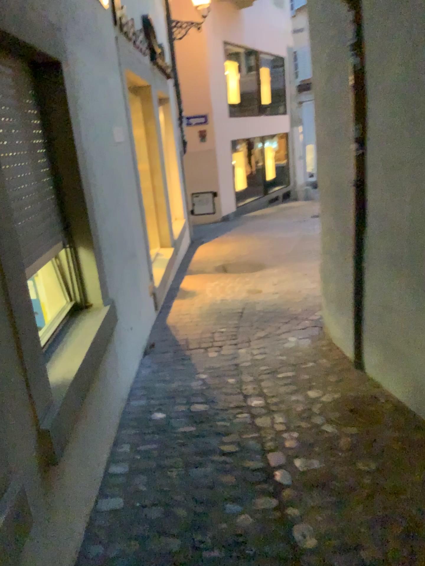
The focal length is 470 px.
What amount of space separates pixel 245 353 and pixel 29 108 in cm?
215

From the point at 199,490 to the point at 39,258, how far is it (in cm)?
114

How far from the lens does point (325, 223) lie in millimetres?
3125

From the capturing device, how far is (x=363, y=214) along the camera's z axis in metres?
2.58

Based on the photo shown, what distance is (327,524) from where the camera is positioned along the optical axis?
1.72 m

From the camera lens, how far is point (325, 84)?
276 cm

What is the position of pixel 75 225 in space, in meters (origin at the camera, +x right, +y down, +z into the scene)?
(-0.66, -0.25, 2.28)

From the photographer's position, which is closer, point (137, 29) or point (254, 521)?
point (254, 521)

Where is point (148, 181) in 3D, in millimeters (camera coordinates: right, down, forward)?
(-648, -981, 4840)

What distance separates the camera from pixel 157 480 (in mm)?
2039

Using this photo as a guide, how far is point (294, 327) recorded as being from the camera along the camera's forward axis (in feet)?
12.3

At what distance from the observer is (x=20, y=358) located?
1.33m

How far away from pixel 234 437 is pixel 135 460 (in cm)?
49

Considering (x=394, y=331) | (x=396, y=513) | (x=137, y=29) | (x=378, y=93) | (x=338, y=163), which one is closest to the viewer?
(x=396, y=513)

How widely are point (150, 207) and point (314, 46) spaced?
2.48 m

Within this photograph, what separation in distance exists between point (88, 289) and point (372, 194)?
1.53m

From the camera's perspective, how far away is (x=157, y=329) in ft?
13.3

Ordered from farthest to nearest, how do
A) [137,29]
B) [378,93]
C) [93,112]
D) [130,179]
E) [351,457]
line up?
[137,29], [130,179], [93,112], [378,93], [351,457]

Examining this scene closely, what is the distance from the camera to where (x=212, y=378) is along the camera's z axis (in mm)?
3029

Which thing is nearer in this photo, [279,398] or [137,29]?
[279,398]

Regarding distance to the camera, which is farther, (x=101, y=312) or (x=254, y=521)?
(x=101, y=312)

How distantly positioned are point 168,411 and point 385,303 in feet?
4.31

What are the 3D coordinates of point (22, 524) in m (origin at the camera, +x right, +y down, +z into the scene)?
(-0.48, 0.63, 1.20)
